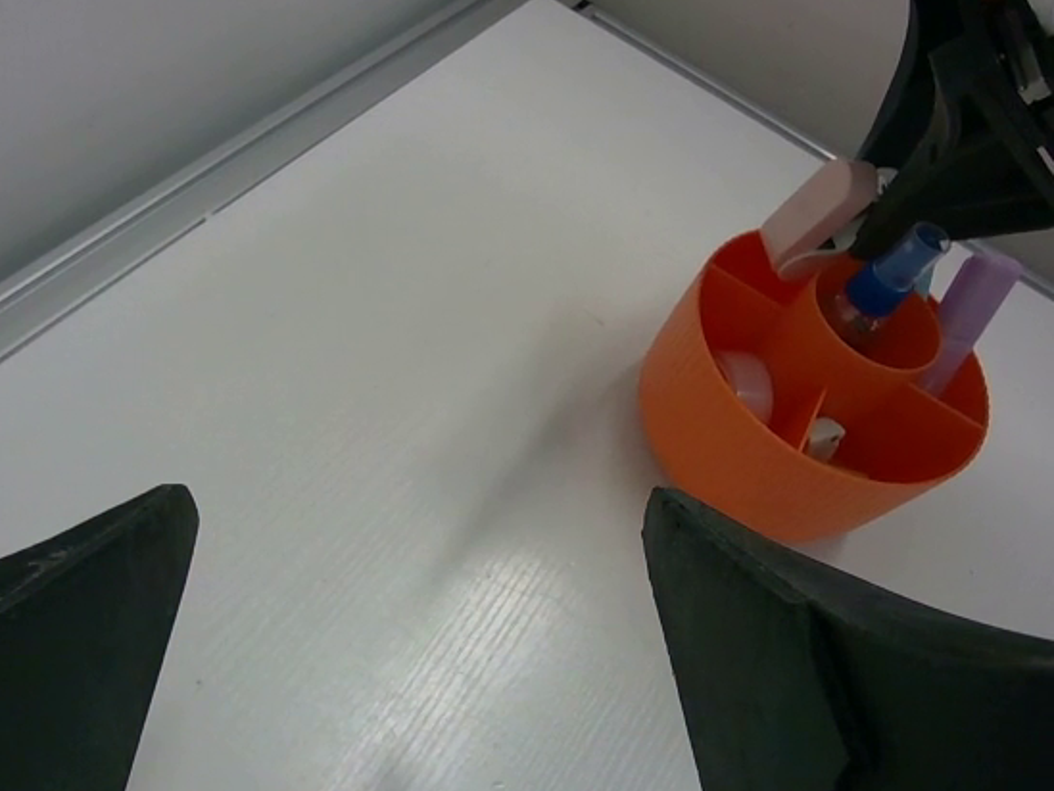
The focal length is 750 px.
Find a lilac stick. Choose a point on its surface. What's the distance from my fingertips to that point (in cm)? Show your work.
Where the fingertips would meet: pixel (415, 501), depth ~ 14.9 cm
Lilac stick: pixel (974, 304), depth ~ 34.5 cm
Forward = object depth - fingertip depth = 34.5 - 14.9 = 19.6 cm
Right of the fingertips ~ 25.2 cm
Down from the fingertips ~ -7.0 cm
Distance = sqrt(forward**2 + right**2 + down**2) = sqrt(19.6**2 + 25.2**2 + (-7.0)**2) = 32.7 cm
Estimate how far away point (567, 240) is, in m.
0.481
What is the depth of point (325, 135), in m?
0.495
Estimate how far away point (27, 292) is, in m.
0.405
